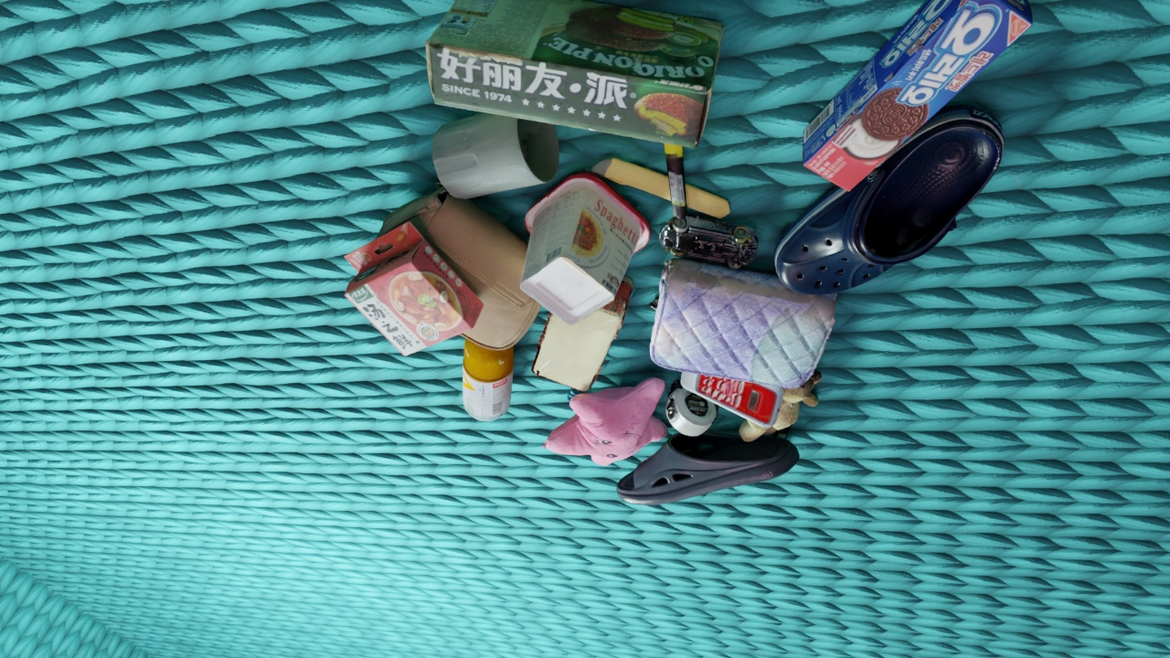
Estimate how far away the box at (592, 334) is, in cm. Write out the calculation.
Opposite edges: (626, 277), (582, 391)
Real span ~ 15.0 cm
Span in pixels = sqrt((626 - 582)**2 + (391 - 277)**2) = 122 px
Focal length ~ 840 px
Distance from the camera = focal length * real span / span in pixels = 840 * 15.0 / 122 = 103.3 cm
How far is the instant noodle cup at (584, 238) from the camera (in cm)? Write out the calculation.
Opposite edges: (619, 194), (535, 301)
Real span ~ 14.4 cm
Span in pixels = sqrt((619 - 535)**2 + (301 - 194)**2) = 136 px
Distance from the camera = focal length * real span / span in pixels = 840 * 14.4 / 136 = 88.9 cm
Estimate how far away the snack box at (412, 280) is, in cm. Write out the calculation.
Opposite edges: (365, 244), (449, 337)
Real span ~ 13.8 cm
Span in pixels = sqrt((449 - 365)**2 + (337 - 244)**2) = 125 px
Distance from the camera = focal length * real span / span in pixels = 840 * 13.8 / 125 = 92.7 cm
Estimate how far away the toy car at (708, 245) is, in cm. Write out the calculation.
Opposite edges: (660, 230), (757, 251)
Real span ~ 10.6 cm
Span in pixels = sqrt((757 - 660)**2 + (251 - 230)**2) = 99 px
Distance from the camera = focal length * real span / span in pixels = 840 * 10.6 / 99 = 89.9 cm
